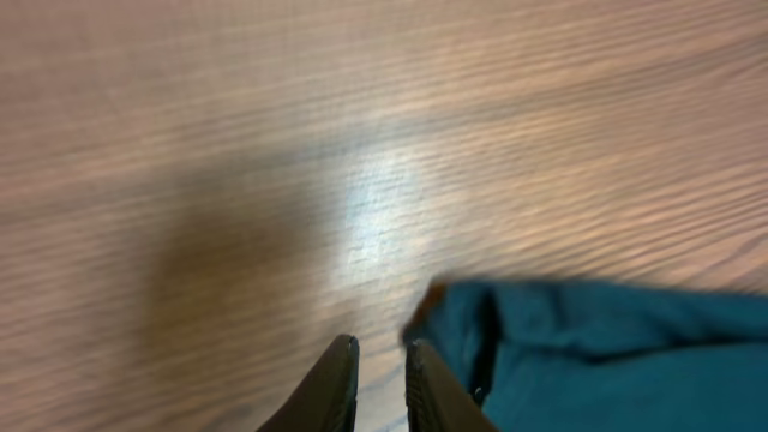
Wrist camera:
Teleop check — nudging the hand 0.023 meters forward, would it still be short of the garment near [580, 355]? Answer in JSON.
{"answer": true}
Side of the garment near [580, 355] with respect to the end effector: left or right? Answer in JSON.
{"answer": "right"}
